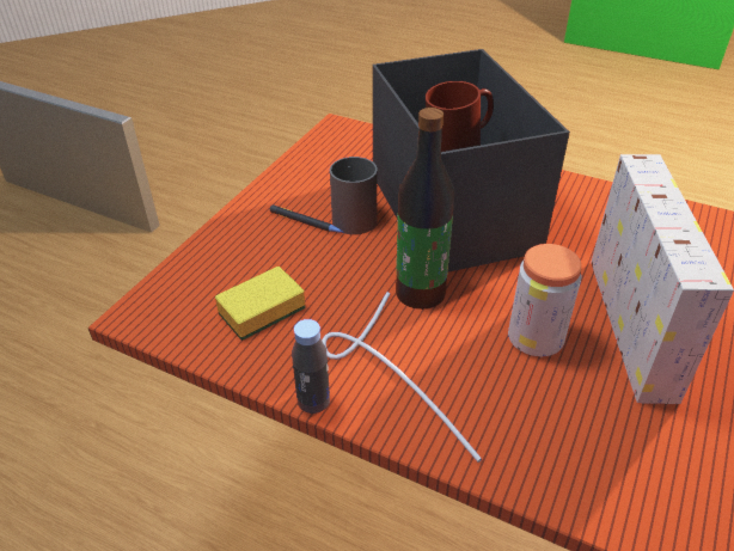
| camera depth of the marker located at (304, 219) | 116.2 centimeters |
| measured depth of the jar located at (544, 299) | 86.5 centimeters |
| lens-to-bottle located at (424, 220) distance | 90.4 centimeters |
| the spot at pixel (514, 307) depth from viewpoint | 92.2 centimeters |
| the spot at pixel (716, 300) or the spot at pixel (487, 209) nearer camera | The spot at pixel (716, 300) |
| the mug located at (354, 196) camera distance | 109.6 centimeters |
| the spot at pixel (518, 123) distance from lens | 109.9 centimeters |
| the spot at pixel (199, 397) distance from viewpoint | 190.7 centimeters |
